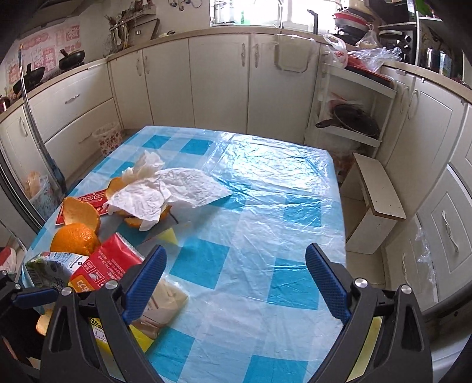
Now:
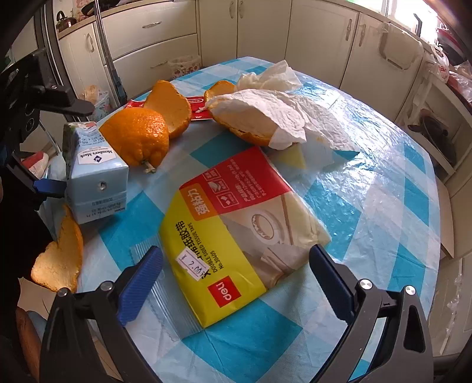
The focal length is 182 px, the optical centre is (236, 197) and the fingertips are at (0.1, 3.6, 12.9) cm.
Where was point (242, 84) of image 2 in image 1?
[125, 178]
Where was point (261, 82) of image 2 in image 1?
[135, 174]
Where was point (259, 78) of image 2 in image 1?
[133, 172]
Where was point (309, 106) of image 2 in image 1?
[175, 177]
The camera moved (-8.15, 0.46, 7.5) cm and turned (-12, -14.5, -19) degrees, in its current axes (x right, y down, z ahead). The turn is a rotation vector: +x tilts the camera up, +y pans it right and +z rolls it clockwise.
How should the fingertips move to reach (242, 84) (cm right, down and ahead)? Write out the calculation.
Same point in image 1: (125, 178)
Lens distortion: too large to triangulate
Depth ≈ 16.2 cm
Right of the camera ≈ 0.7 cm
Down from the camera ≈ -11.7 cm
Offset = (right, down, depth) − fingertips = (0.7, -11.7, 16.2) − (0.1, 3.6, 12.9) = (0.6, -15.3, 3.3) cm
Between the fingers? no
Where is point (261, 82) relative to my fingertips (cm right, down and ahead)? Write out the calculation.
Same point in image 1: (135, 174)
Lens distortion: too large to triangulate
Depth ≈ 15.7 cm
Right of the camera ≈ 2.5 cm
Down from the camera ≈ -11.7 cm
Offset = (right, down, depth) − fingertips = (2.5, -11.7, 15.7) − (0.1, 3.6, 12.9) = (2.4, -15.3, 2.8) cm
Between the fingers? no
